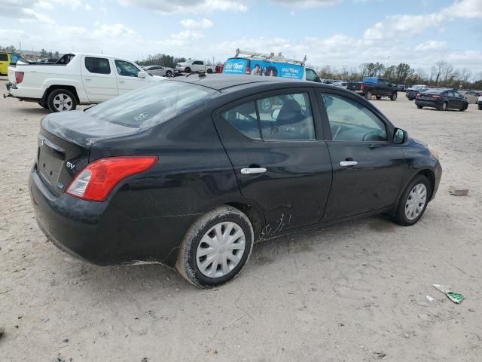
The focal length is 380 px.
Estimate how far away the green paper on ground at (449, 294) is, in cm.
320.5
